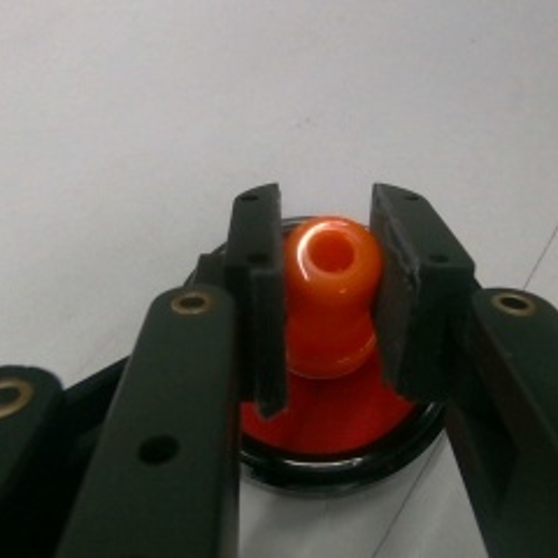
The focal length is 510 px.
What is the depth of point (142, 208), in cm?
15.3
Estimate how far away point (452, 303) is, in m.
0.080
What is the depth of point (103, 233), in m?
0.148
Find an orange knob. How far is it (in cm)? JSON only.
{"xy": [333, 263], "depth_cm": 10.3}
